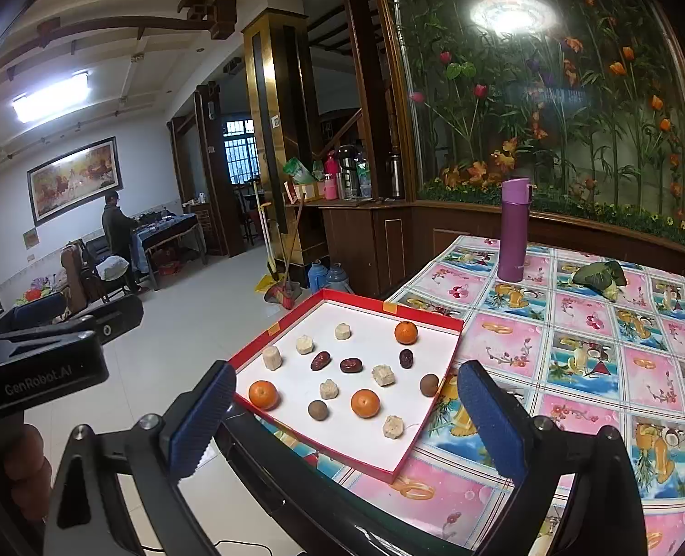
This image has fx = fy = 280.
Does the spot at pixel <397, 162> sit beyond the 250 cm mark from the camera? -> no
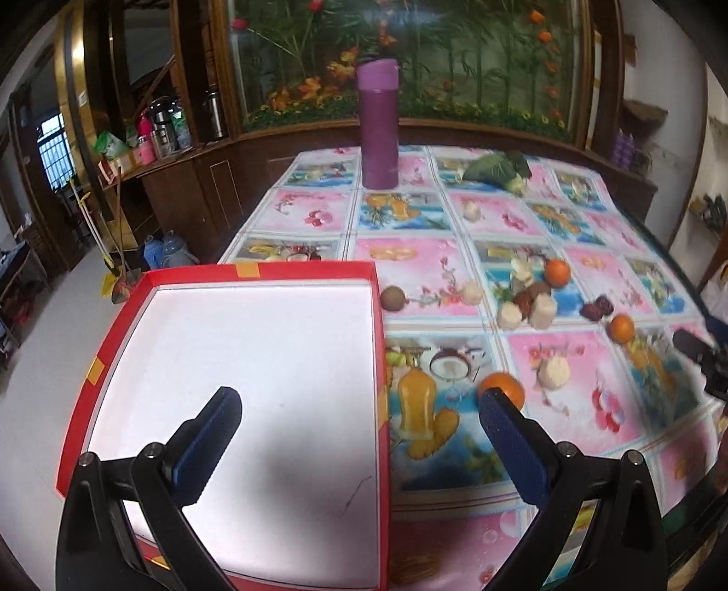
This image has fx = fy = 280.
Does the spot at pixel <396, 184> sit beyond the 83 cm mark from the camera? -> no
